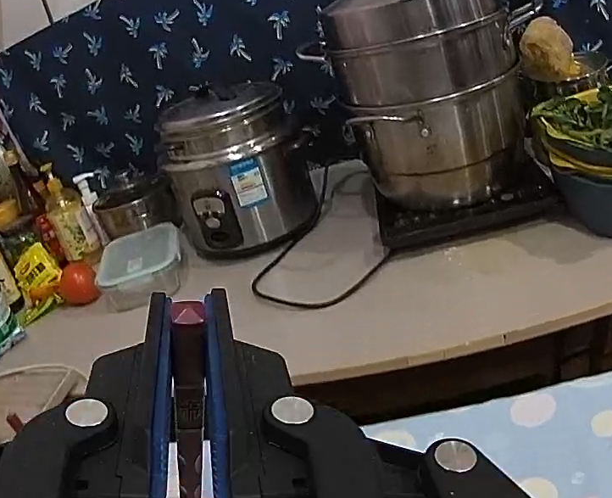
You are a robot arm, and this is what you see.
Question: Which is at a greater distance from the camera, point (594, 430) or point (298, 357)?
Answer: point (298, 357)

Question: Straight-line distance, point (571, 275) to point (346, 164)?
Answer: roughly 66.0cm

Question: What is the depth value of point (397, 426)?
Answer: roughly 53.8cm

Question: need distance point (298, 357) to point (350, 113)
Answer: roughly 36.5cm

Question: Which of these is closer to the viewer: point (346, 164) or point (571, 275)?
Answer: point (571, 275)

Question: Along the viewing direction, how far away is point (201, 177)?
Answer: roughly 83.4cm

